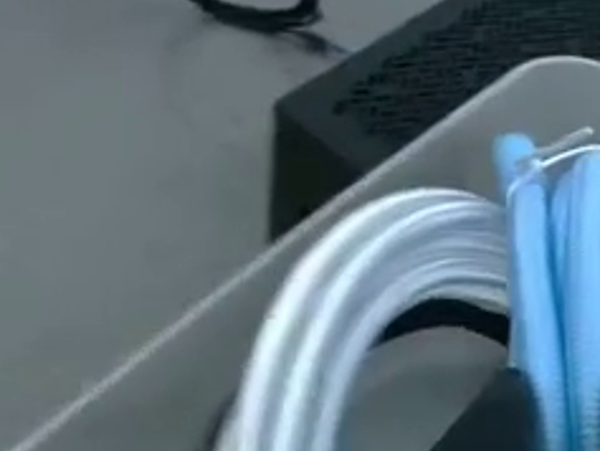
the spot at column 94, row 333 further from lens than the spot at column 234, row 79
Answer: No
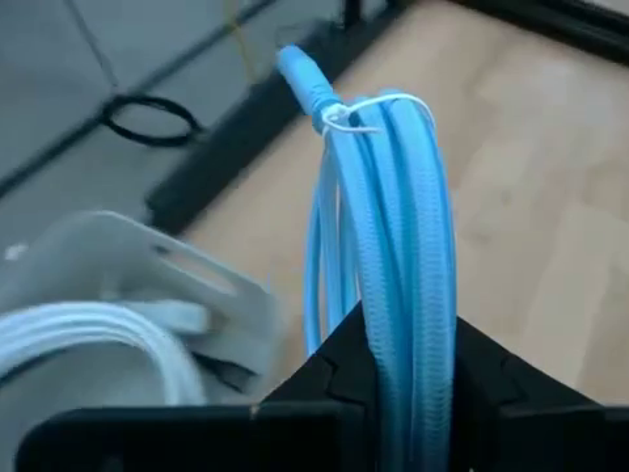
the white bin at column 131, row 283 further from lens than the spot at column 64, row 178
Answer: No
